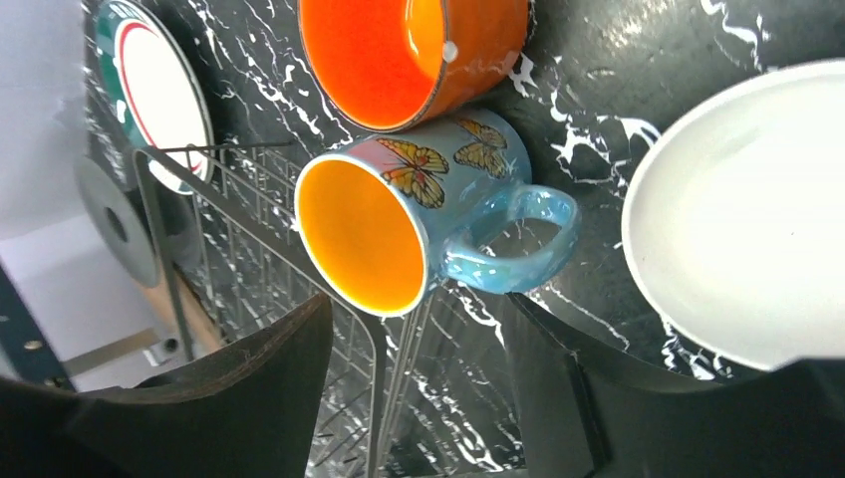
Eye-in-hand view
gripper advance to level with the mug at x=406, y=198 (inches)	1.8
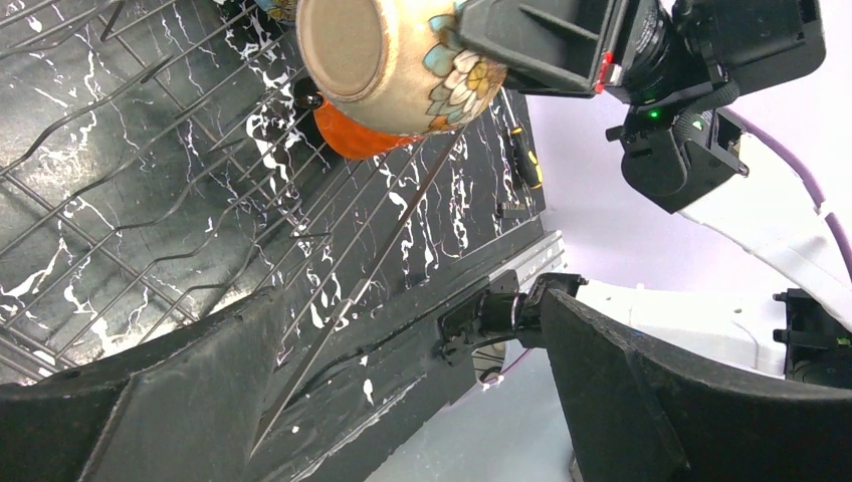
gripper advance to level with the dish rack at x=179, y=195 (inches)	6.2
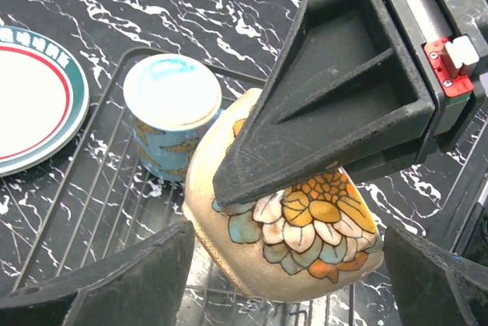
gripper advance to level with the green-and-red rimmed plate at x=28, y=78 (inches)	10.7
